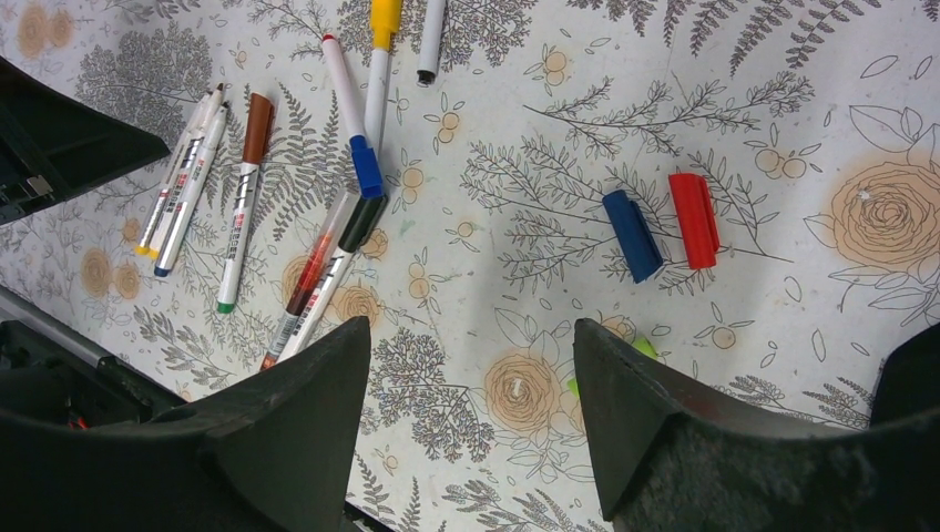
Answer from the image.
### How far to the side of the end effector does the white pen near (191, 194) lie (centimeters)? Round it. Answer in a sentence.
Relative to the jaws, the side-to-side position of the white pen near (191, 194) is 19 cm to the left.

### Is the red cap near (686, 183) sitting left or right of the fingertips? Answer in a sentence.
Compared with the jaws, the red cap near (686, 183) is off to the right.

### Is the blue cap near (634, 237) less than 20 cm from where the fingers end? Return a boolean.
True

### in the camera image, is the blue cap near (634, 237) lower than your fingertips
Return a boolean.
False.

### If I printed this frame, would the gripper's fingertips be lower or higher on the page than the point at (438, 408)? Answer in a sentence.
In the frame, the gripper's fingertips appear higher than the point at (438, 408).

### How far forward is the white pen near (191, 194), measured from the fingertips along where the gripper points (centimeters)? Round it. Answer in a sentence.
Depth-wise, along the approach, the white pen near (191, 194) lies in front of the fingers by 16 cm.

